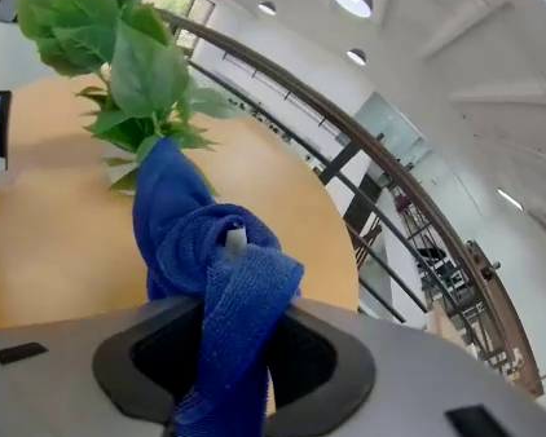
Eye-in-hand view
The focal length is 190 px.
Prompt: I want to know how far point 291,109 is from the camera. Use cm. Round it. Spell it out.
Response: Six hundred fourteen centimetres

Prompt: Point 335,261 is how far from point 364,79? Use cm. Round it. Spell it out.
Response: Six hundred fifty-eight centimetres

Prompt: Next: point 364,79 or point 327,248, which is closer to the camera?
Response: Point 327,248

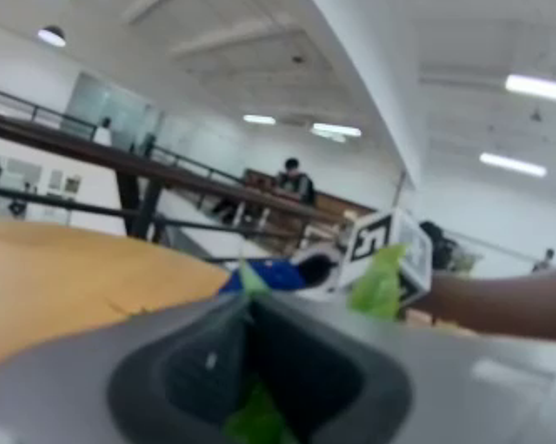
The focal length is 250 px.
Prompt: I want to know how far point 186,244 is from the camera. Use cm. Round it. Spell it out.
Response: Five hundred fifty-eight centimetres

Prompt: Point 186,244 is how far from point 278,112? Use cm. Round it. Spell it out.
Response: Four hundred thirty-two centimetres

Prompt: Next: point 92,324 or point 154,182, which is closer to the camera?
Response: Point 92,324

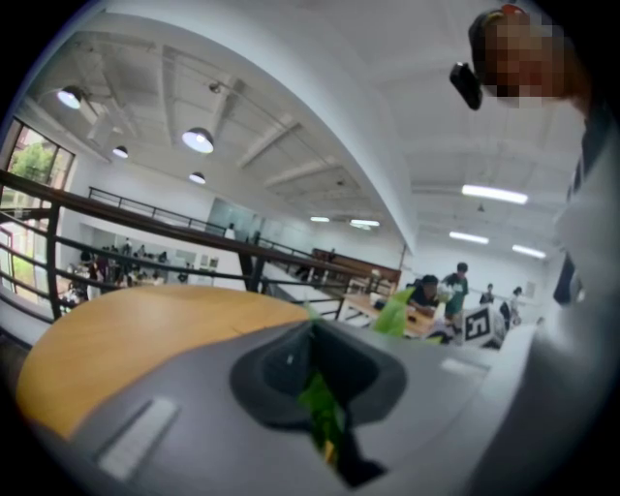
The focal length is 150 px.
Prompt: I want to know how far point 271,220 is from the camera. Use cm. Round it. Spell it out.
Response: Seven hundred twenty-two centimetres

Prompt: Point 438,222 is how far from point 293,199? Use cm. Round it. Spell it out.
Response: Six hundred twenty-five centimetres

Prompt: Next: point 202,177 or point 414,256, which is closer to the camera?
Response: Point 202,177

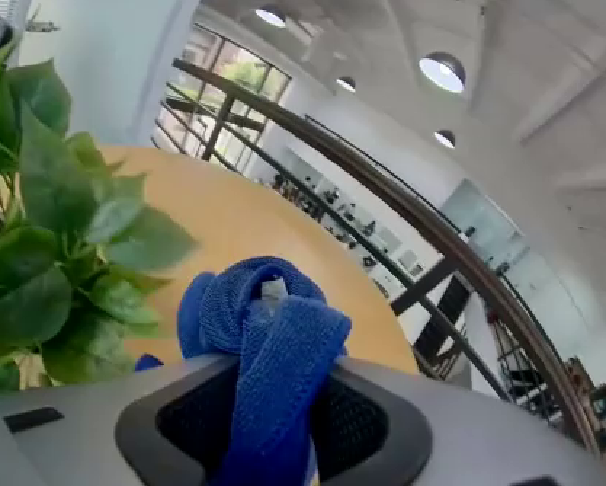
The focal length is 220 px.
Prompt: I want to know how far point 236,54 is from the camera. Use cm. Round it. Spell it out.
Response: Four hundred forty centimetres

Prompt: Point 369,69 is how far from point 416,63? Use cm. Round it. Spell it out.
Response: One hundred forty-five centimetres

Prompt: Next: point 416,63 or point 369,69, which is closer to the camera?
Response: Point 416,63

